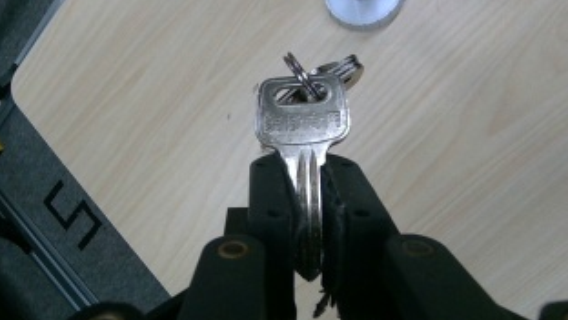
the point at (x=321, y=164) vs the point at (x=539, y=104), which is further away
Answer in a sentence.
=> Depth comparison of the point at (x=321, y=164) and the point at (x=539, y=104): the farther is the point at (x=539, y=104).
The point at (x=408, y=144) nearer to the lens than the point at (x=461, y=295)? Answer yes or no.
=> no
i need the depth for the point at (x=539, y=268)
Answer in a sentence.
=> The distance from the camera to the point at (x=539, y=268) is 0.279 m.
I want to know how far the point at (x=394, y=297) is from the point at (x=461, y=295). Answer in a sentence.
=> The point at (x=394, y=297) and the point at (x=461, y=295) are 0.011 m apart.
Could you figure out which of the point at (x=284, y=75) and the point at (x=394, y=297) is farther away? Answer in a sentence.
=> Ranking the point at (x=284, y=75) and the point at (x=394, y=297) by depth, the farther comes out as the point at (x=284, y=75).
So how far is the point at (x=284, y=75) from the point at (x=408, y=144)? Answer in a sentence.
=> Going straight from the point at (x=284, y=75) to the point at (x=408, y=144) covers 0.110 m.
